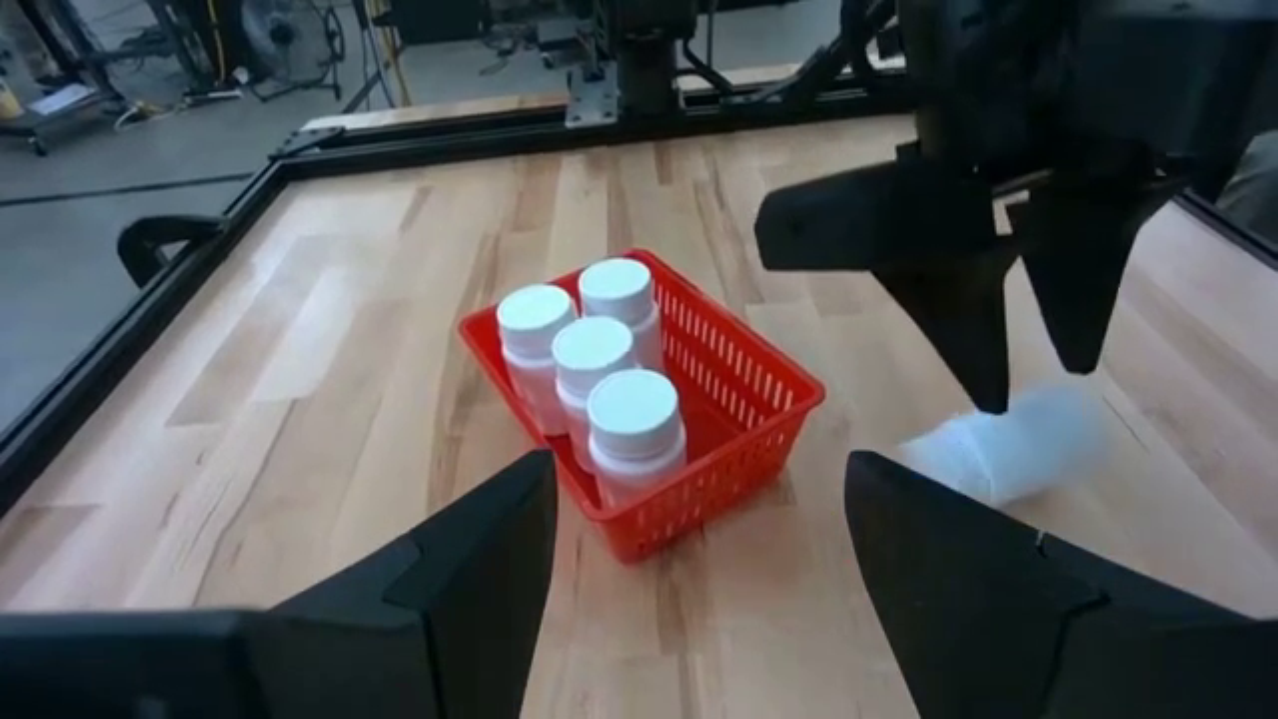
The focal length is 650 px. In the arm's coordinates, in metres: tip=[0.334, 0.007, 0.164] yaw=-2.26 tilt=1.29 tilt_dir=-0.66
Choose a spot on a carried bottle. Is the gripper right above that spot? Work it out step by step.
Carried bottle: at (614, 282)
Going straight down, the gripper lands: below the picture
Offset right in the picture ~ -0.033 m
Offset up in the picture ~ 0.200 m
Picture right, in the arm's axes = (cos(yaw), sin(yaw)) = (cos(-2.26), sin(-2.26)) = (-0.636, -0.772)
Picture up, in the arm's axes = (-sin(yaw), cos(yaw)) = (0.772, -0.636)
Move = offset right * picture right + offset up * picture up = -0.033 * (-0.636, -0.772) + 0.200 * (0.772, -0.636) = (0.175, -0.102) m
Goal = tip + move = (0.334, 0.007) + (0.175, -0.102) = (0.509, -0.095) m
Distance to move = sqrt(0.175**2 + (-0.102)**2) = 0.203 m
Lined up (within 0.02 m)? 0.203 >= 0.02, so no
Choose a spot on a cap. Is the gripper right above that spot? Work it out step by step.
Cap: at (632, 406)
Going straight down, the gripper lands: below the picture
Offset right in the picture ~ -0.023 m
Offset up in the picture ~ 0.114 m
Picture right, in the arm's axes = (cos(yaw), sin(yaw)) = (cos(-2.26), sin(-2.26)) = (-0.636, -0.772)
Picture up, in the arm's axes = (-sin(yaw), cos(yaw)) = (0.772, -0.636)
Move = offset right * picture right + offset up * picture up = -0.023 * (-0.636, -0.772) + 0.114 * (0.772, -0.636) = (0.103, -0.055) m
Goal = tip + move = (0.334, 0.007) + (0.103, -0.055) = (0.437, -0.048) m
Distance to move = sqrt(0.103**2 + (-0.055)**2) = 0.117 m
Lined up (within 0.02 m)? 0.117 >= 0.02, so no
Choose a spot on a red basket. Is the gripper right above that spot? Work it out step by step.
Red basket: at (747, 392)
Going straight down, the gripper lands: below the picture
Offset right in the picture ~ 0.027 m
Offset up in the picture ~ 0.166 m
Picture right, in the arm's axes = (cos(yaw), sin(yaw)) = (cos(-2.26), sin(-2.26)) = (-0.636, -0.772)
Picture up, in the arm's axes = (-sin(yaw), cos(yaw)) = (0.772, -0.636)
Move = offset right * picture right + offset up * picture up = 0.027 * (-0.636, -0.772) + 0.166 * (0.772, -0.636) = (0.111, -0.126) m
Goal = tip + move = (0.334, 0.007) + (0.111, -0.126) = (0.445, -0.119) m
Distance to move = sqrt(0.111**2 + (-0.126)**2) = 0.168 m
Lined up (within 0.02 m)? 0.168 >= 0.02, so no
